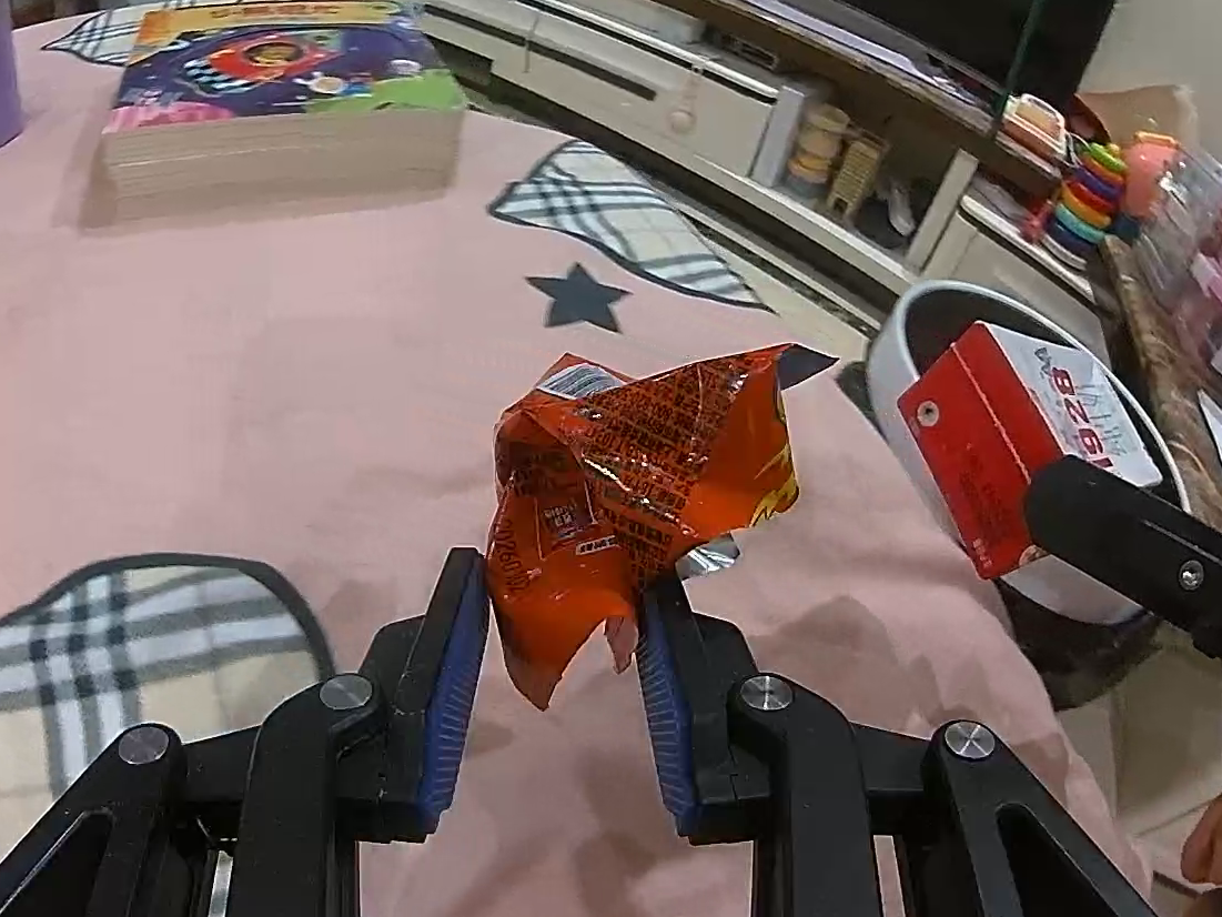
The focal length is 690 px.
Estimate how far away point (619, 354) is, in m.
0.27
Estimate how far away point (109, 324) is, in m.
0.22
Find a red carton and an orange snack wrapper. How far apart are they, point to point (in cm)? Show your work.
Red carton: pixel (1007, 401), depth ≈ 11.4 cm
Orange snack wrapper: pixel (618, 471), depth ≈ 10.0 cm
Gap across the image ≈ 8.1 cm
Depth gap = 11.4 − 10.0 = 1.4 cm
Total distance = √(gap across the image² + depth gap²) = √(8.1² + 1.4²) = 8.2 cm
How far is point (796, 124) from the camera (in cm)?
120.1
